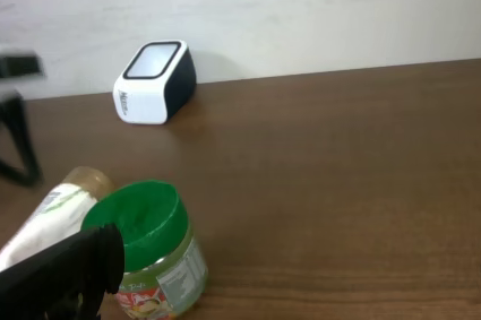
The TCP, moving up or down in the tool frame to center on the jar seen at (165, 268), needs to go 122mm down.
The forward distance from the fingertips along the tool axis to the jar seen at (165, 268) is 106mm.
